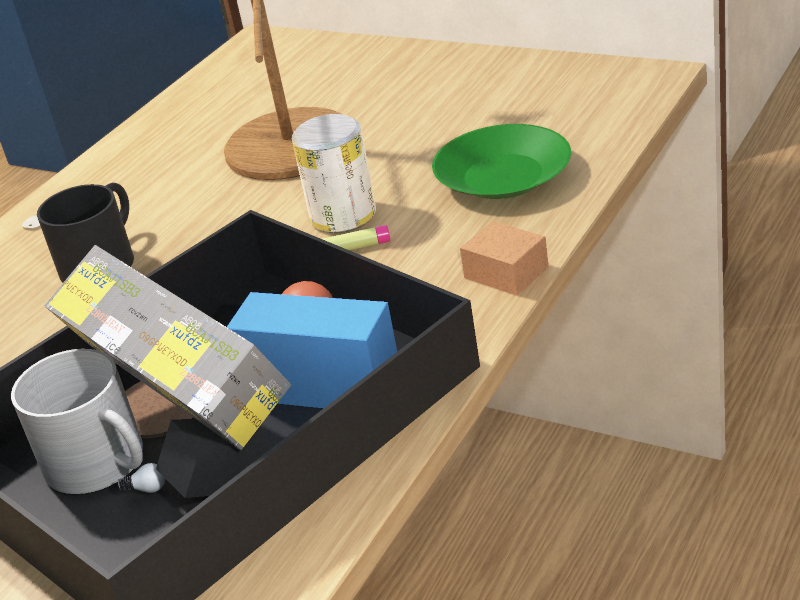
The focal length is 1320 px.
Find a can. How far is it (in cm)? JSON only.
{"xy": [334, 173], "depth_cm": 138.8}
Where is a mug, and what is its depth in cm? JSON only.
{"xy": [81, 433], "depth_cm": 110.5}
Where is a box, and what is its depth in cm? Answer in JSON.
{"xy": [317, 341], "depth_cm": 114.2}
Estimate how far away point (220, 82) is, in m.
1.797
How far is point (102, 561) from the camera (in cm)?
107.4
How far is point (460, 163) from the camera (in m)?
1.500
